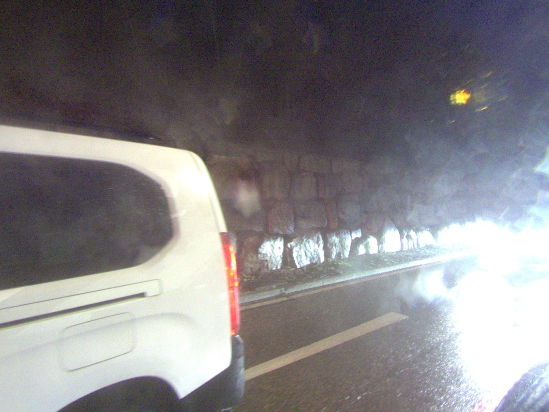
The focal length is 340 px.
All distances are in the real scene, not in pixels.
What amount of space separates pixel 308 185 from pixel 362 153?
9.34m

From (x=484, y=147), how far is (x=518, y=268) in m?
19.6

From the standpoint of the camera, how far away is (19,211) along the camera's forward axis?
131cm

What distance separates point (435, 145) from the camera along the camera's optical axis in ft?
80.6

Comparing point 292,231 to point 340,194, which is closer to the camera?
point 292,231

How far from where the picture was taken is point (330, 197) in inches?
340

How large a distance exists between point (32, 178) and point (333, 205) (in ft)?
24.9

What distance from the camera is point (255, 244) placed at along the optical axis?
6.70 metres

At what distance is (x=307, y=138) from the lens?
14327mm

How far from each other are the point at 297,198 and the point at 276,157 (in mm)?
1055

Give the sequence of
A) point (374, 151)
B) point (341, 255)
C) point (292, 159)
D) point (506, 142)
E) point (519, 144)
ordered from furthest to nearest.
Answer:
point (519, 144) > point (506, 142) > point (374, 151) > point (341, 255) > point (292, 159)

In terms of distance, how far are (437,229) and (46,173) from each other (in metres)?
12.8

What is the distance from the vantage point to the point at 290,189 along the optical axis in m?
7.68

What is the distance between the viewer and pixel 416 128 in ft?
68.5

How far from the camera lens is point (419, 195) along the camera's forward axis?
37.7 feet

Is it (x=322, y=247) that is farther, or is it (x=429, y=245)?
(x=429, y=245)

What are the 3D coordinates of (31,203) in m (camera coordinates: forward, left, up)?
(1.27, 0.93, 0.01)

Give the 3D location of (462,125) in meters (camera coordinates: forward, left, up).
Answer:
(21.43, -11.57, 4.76)

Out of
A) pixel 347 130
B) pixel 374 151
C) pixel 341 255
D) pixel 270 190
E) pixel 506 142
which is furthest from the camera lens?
pixel 506 142

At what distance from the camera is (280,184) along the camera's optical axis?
7.35 m

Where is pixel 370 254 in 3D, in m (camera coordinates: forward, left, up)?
(8.96, -2.49, -1.22)

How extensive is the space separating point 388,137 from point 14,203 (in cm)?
2240

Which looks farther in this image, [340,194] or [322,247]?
[340,194]
